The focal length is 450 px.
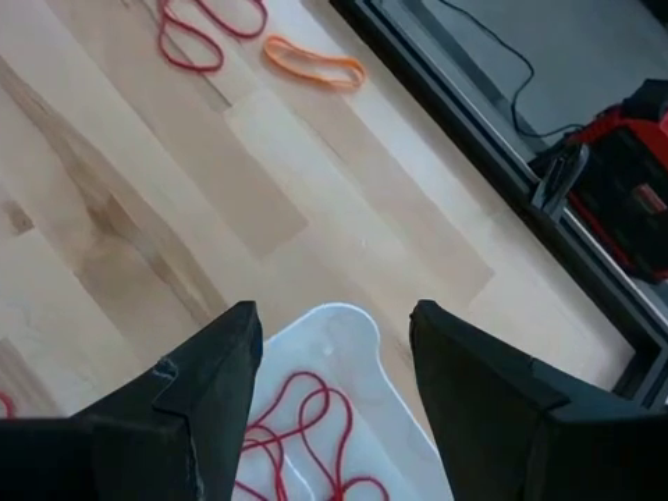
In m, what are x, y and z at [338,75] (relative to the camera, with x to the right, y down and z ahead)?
(0.003, -0.132, 0.341)

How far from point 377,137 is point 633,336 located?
0.786 ft

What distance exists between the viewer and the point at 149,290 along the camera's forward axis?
0.829 feet

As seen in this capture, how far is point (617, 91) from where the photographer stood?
1.830 m

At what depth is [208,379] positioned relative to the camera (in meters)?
0.066

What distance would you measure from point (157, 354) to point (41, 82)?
18.4cm

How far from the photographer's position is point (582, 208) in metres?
1.499

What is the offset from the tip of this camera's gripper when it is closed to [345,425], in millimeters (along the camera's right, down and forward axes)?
(5, 83, 154)

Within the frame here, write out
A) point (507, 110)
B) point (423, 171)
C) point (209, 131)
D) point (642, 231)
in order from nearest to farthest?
1. point (209, 131)
2. point (423, 171)
3. point (642, 231)
4. point (507, 110)

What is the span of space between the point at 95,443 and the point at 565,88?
2018 mm

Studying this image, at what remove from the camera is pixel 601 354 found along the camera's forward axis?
34.4 centimetres

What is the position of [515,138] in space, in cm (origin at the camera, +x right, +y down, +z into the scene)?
(61.2, -38.1, 158.0)

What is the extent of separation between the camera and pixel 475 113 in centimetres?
35.3

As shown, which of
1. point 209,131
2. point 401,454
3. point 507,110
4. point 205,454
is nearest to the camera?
point 205,454

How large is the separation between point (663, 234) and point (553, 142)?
18.32 inches

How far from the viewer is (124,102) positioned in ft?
0.919

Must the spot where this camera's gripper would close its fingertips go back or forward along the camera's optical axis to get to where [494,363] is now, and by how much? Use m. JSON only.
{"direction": "back", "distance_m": 0.034}

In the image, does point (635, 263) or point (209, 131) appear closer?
point (209, 131)

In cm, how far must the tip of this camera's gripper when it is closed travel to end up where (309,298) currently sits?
17.5

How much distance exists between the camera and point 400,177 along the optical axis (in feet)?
1.092

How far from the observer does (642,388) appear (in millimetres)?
325

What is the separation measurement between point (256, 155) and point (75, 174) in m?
0.112

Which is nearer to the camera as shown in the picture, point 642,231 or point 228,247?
point 228,247

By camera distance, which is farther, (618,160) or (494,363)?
(618,160)

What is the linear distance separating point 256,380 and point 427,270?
139 millimetres

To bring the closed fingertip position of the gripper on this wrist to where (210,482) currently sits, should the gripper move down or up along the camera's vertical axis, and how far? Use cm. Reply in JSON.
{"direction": "down", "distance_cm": 1.7}

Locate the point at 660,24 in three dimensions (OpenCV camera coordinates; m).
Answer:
(1.413, -0.983, 2.060)
